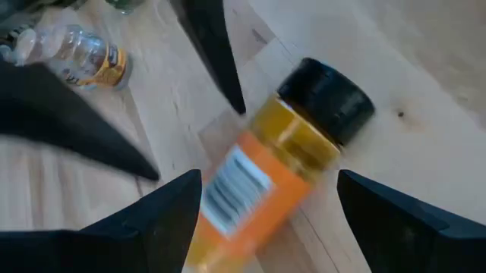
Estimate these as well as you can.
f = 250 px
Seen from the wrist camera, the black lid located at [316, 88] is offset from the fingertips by 0.021 m to the right.
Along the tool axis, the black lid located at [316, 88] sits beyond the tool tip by 0.017 m.
